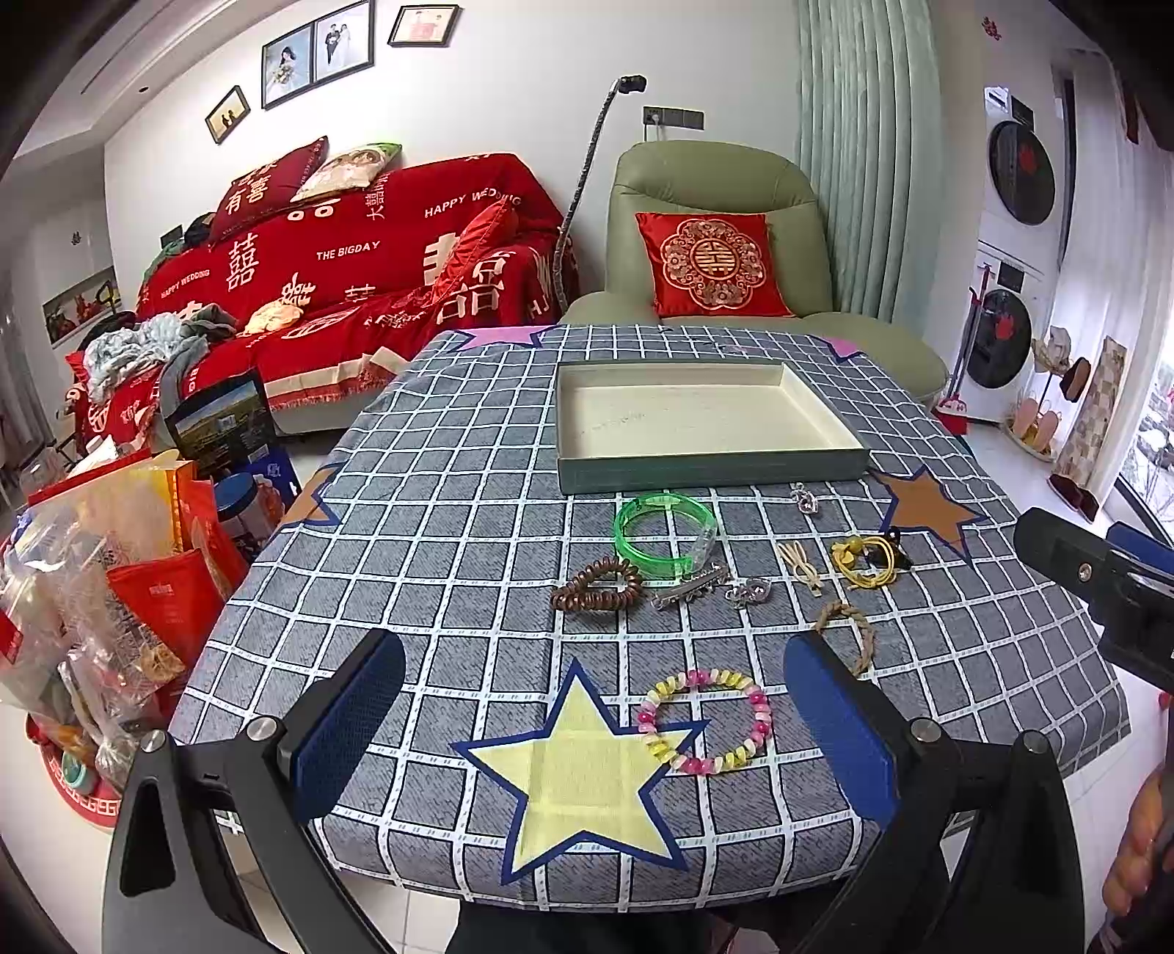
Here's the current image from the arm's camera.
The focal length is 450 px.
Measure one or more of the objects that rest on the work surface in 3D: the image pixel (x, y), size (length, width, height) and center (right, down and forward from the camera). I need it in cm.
brown braided bracelet: [577, 594]; [5.7, 3.4, 1.7]; [0.7, 7.1, 27.7] cm

